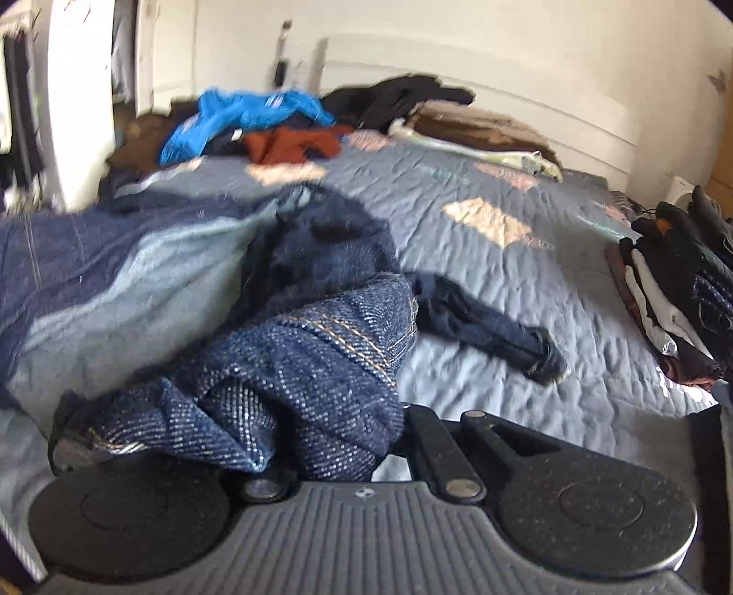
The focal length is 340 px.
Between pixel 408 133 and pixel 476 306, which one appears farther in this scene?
pixel 408 133

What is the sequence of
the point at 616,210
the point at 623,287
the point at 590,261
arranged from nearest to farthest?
the point at 623,287, the point at 590,261, the point at 616,210

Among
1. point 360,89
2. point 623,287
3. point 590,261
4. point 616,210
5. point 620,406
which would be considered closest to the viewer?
point 620,406

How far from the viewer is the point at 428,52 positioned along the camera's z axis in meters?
1.285

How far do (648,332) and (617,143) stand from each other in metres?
1.353

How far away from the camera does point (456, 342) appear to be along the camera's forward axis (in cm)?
40.8

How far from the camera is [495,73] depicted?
1.242 m

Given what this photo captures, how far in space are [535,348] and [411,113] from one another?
1.130m

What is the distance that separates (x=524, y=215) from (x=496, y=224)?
0.154 meters

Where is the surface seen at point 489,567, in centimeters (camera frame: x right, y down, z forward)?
(2.0, 4.0, 4.0)

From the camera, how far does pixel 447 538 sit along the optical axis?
0.157 feet

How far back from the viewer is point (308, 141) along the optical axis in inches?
33.65

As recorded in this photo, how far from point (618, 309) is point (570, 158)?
122.0 centimetres

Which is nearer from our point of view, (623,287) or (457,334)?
(457,334)

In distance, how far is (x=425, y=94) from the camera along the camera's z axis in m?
1.117

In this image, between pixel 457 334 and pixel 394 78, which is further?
pixel 394 78

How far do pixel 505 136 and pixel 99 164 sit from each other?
2065 millimetres

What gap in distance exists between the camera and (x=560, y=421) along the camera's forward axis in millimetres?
323

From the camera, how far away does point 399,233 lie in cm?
60.8

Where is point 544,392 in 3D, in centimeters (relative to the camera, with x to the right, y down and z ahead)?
(21.3, 9.6, 35.5)

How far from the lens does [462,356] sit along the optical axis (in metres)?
0.390

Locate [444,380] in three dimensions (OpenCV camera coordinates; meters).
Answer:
(0.088, 0.075, 0.361)

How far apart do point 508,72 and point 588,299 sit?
1.332 meters
